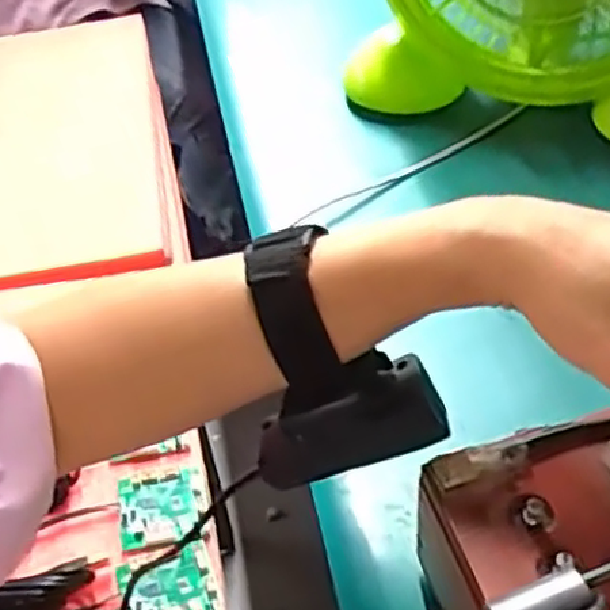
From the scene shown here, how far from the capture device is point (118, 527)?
1.916ft

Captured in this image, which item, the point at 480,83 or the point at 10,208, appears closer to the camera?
the point at 480,83

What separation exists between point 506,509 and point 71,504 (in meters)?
0.39

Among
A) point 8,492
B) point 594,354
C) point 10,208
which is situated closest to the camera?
point 594,354

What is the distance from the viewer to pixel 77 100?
102.1 centimetres

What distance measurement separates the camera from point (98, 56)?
1032mm

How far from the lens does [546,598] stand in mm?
244

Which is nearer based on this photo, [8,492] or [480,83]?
[8,492]

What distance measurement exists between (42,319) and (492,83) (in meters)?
0.39

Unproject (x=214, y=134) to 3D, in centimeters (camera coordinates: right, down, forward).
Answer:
(-12.5, -23.7, 118.7)

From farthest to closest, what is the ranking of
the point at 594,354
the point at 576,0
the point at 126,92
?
the point at 126,92
the point at 576,0
the point at 594,354

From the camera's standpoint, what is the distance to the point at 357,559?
1.307 feet

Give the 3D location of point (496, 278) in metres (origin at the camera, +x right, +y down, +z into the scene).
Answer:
(0.061, -0.008, 0.275)

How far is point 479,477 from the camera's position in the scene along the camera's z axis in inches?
12.00

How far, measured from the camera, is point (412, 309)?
29.6 centimetres

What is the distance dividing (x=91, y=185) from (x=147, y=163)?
8.3 centimetres

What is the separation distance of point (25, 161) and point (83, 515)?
0.61 metres

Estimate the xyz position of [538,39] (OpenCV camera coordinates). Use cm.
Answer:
(17.1, -19.4, 62.9)

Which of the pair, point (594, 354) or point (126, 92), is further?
point (126, 92)

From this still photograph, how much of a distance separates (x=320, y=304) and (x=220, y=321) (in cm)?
3.7

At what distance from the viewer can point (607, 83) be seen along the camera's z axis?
553 mm

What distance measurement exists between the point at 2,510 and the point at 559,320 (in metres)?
0.20

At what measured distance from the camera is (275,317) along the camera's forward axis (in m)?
0.30
